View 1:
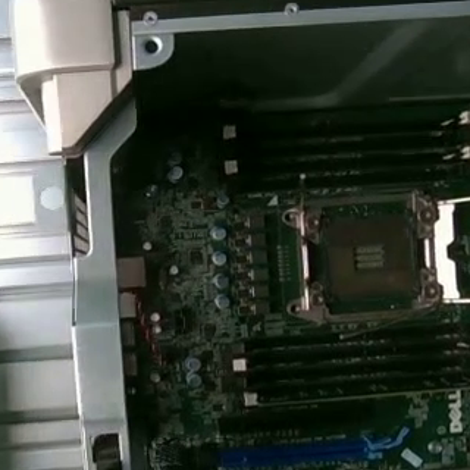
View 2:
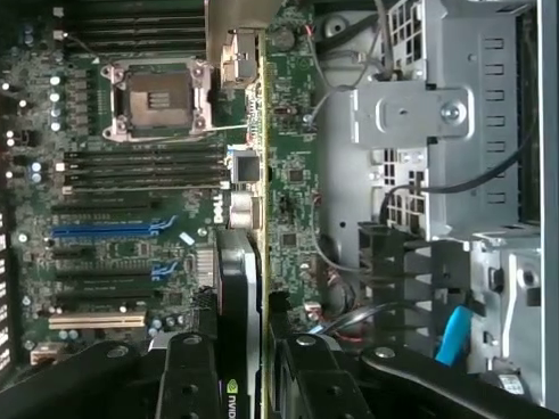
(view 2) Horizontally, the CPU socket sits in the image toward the left.
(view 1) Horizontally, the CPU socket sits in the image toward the right.
